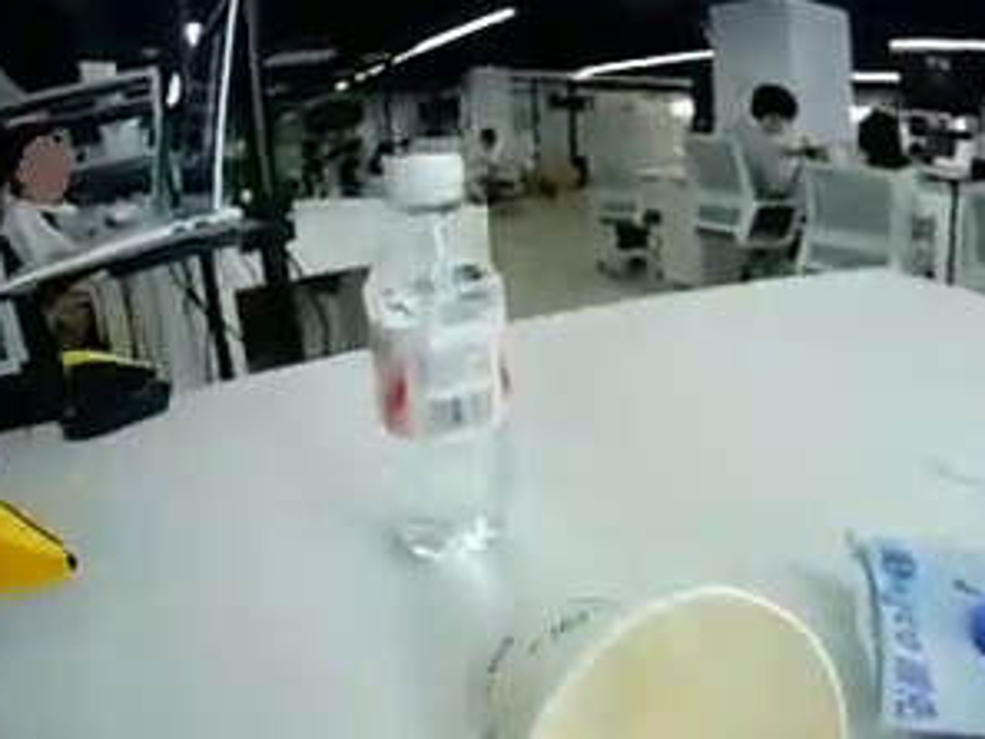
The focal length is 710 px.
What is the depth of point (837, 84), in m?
4.618
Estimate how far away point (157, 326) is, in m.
1.581
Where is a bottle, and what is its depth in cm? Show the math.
Pixel: (439, 299)
Edge pixels: (371, 357), (501, 351)
Span in the image = sqrt((501 - 371)**2 + (357 - 351)**2) = 130 px
Actual span ~ 5.3 cm
Depth = focal length * actual span / span in the image = 710 * 5.3 / 130 = 28.9 cm
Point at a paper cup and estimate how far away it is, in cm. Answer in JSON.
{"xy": [704, 697], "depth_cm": 12.1}
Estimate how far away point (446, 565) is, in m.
0.325
